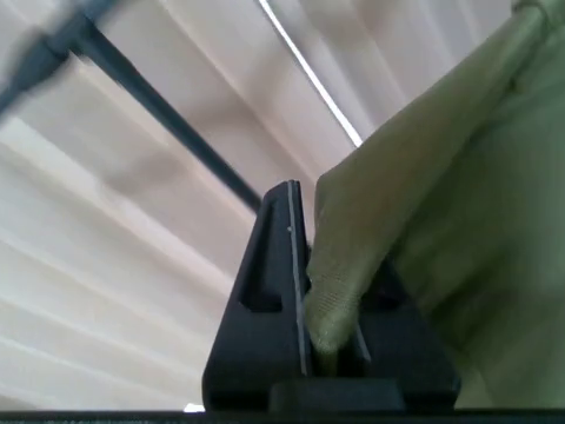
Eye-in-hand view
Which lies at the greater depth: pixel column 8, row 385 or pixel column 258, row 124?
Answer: pixel column 8, row 385
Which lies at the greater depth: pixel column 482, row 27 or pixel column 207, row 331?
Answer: pixel column 207, row 331
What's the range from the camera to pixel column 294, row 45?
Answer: ~20.2 in
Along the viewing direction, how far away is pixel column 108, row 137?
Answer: ~21.4 in
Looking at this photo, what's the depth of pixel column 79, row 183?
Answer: ~22.9 in
